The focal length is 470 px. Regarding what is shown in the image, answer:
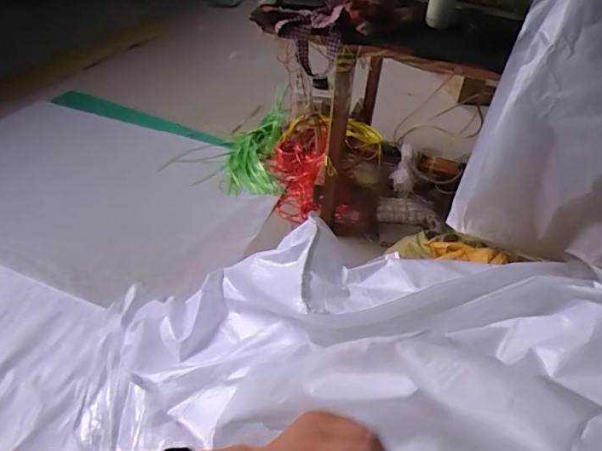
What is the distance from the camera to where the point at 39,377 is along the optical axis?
4.361 ft

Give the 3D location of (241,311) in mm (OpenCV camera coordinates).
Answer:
(-146, 214, 1185)

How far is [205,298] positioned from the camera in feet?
4.051

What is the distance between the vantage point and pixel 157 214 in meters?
1.941

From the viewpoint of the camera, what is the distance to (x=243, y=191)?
1944 millimetres

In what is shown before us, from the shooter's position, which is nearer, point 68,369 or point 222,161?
point 68,369

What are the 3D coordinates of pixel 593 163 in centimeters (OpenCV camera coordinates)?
(68.2, -14.4, 106.7)

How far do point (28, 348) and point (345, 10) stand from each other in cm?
125.9

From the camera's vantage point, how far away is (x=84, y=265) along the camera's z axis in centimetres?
174.7

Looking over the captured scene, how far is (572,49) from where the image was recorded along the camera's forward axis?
3.307 ft

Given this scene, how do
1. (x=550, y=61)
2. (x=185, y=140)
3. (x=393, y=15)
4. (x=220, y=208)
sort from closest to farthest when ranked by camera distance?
(x=550, y=61) → (x=393, y=15) → (x=220, y=208) → (x=185, y=140)

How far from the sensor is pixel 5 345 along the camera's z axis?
4.563ft

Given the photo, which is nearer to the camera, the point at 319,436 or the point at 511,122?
the point at 319,436

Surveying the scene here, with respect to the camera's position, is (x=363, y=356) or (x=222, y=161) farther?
(x=222, y=161)

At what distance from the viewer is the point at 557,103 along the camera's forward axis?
103.8 cm

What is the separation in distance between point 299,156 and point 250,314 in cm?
89.0

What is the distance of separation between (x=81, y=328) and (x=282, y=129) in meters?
1.140

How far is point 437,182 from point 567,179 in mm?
761

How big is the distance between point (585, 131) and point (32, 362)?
5.050 ft

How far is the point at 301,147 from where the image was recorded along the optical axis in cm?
193.8

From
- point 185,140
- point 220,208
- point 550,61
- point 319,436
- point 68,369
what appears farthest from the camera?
point 185,140

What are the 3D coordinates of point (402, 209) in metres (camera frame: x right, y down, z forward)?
(0.390, -0.061, 1.802)

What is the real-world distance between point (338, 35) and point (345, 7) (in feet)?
0.268
